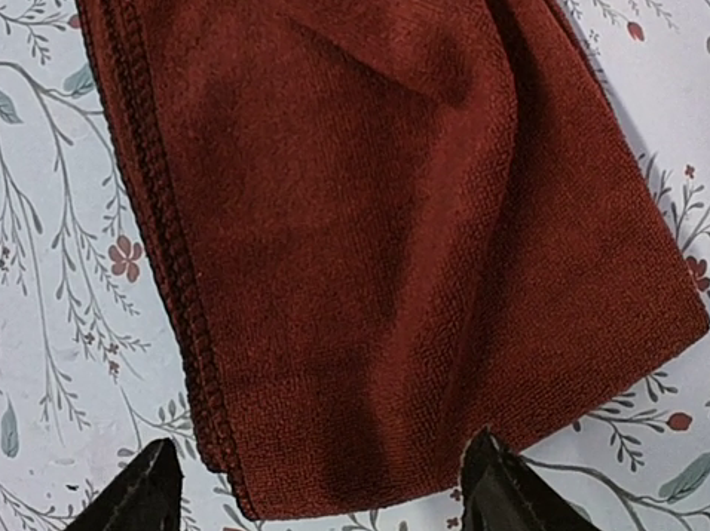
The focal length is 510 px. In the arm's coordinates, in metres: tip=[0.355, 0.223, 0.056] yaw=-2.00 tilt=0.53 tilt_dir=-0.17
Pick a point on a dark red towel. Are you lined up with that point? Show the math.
Dark red towel: at (410, 245)
Spot straight below the gripper: (340, 412)
Error right in the image ≈ 0.019 m
Error up in the image ≈ 0.044 m
Image right, in the arm's axes = (cos(yaw), sin(yaw)) = (cos(-2.00), sin(-2.00)) = (-0.416, -0.909)
Image up, in the arm's axes = (-sin(yaw), cos(yaw)) = (0.909, -0.416)
Move = error right × image right + error up × image up = 0.019 × (-0.416, -0.909) + 0.044 × (0.909, -0.416) = (0.032, -0.036) m
New position = tip + move = (0.355, 0.223) + (0.032, -0.036) = (0.387, 0.187) m
Distance to move = √(0.032² + (-0.036)²) = 0.048 m
Lined up (within 0.02 m)? 0.048 ≥ 0.02, so no
